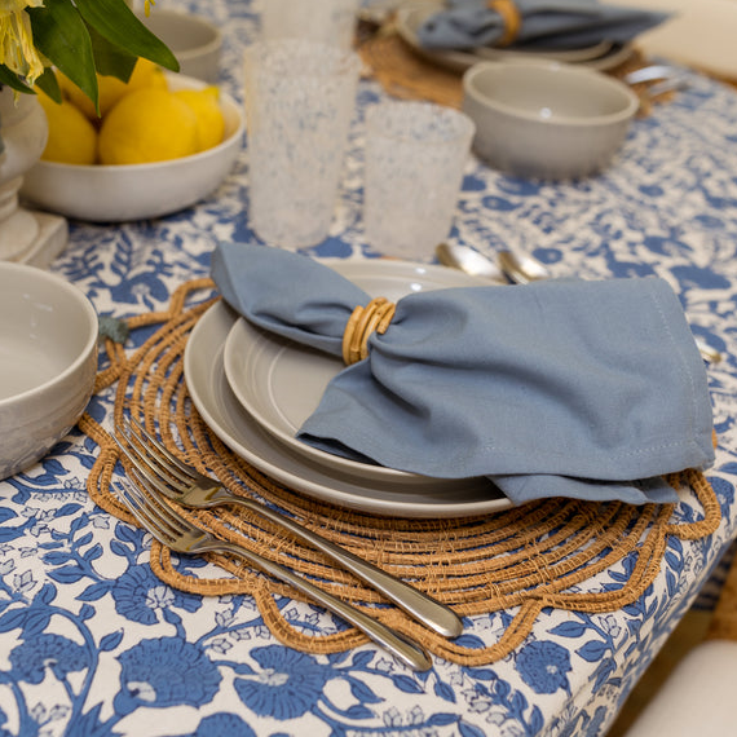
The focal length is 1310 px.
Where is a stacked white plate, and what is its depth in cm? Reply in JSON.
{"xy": [294, 387], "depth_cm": 73.0}
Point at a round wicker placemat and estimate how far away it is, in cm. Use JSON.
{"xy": [401, 548], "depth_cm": 63.8}
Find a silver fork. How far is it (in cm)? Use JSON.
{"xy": [217, 495], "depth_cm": 64.5}
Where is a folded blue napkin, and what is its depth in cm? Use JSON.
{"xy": [495, 379], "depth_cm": 67.0}
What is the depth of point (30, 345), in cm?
72.2
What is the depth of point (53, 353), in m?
0.713
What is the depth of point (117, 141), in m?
0.876
